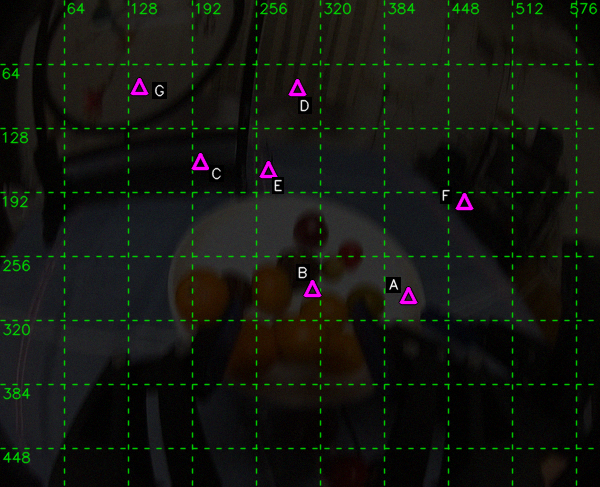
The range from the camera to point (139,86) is 19 cm.
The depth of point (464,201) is 86 cm.
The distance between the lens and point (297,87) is 68 cm.
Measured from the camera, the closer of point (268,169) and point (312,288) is point (312,288).
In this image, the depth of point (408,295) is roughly 22 cm.
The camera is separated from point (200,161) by 29 cm.
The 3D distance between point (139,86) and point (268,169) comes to 28 cm.
